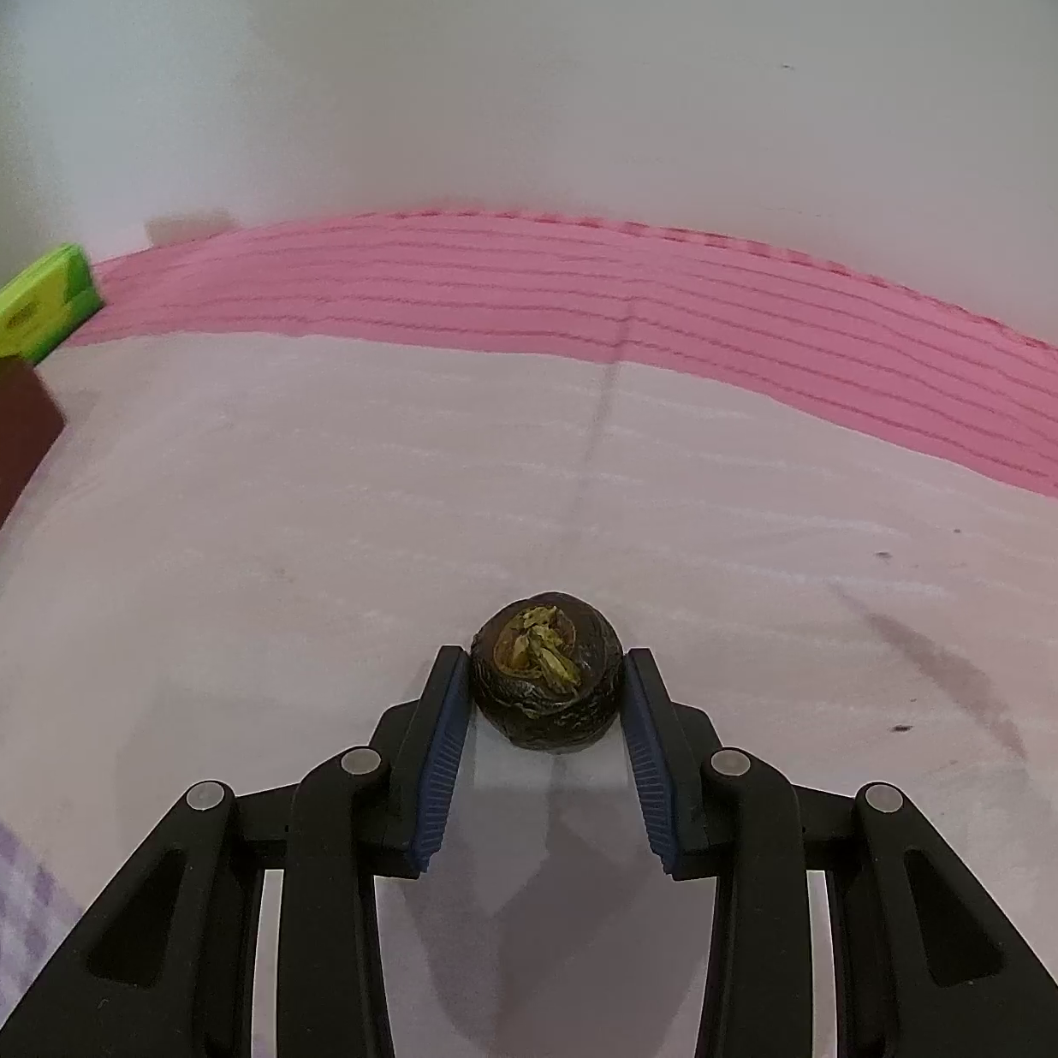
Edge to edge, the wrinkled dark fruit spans 3 centimetres.
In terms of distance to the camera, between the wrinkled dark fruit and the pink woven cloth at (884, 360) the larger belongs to the pink woven cloth.
